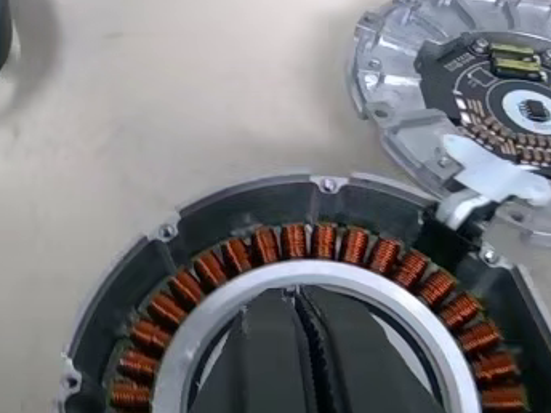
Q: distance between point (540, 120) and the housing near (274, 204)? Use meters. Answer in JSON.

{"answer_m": 0.070}

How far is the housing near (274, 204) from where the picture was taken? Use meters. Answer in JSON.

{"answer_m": 0.133}

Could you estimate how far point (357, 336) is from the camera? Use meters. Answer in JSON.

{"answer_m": 0.077}

